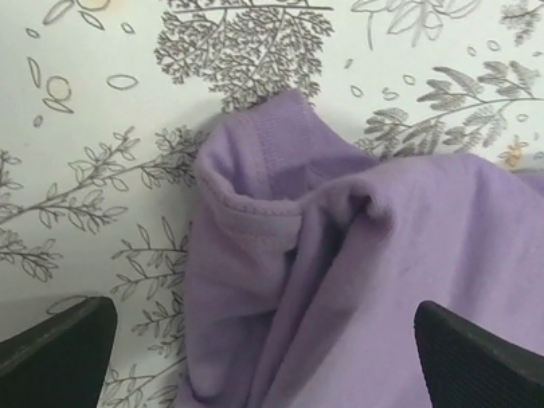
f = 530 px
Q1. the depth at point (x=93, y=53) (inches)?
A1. Roughly 5.4 inches from the viewpoint.

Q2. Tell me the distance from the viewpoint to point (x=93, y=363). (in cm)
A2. Depth: 13.1 centimetres.

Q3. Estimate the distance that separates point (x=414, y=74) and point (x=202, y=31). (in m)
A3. Best guess: 0.084 metres.

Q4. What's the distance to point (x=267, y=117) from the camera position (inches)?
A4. 6.4 inches.

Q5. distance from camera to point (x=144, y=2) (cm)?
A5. About 14.3 centimetres from the camera.

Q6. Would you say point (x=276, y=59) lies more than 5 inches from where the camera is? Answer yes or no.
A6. Yes

